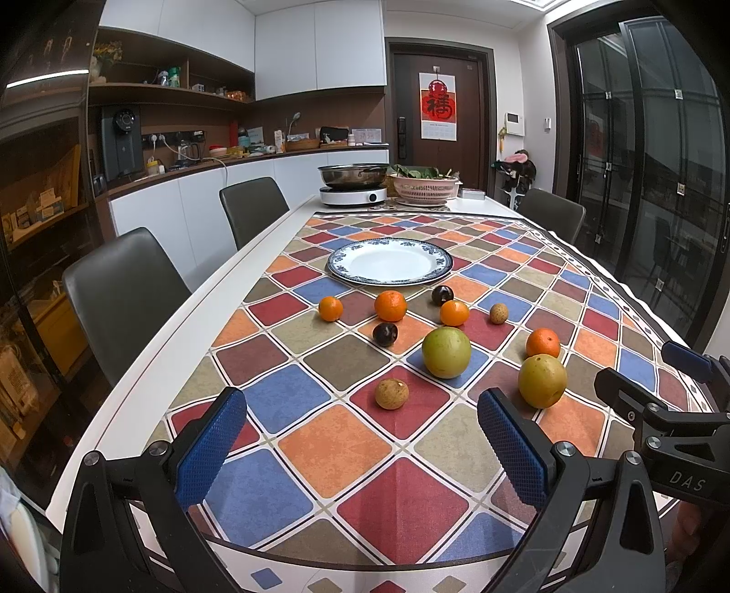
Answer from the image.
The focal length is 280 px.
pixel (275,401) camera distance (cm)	24.2
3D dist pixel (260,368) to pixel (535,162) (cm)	251.7
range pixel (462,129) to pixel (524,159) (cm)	63.6
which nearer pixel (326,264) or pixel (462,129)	pixel (326,264)
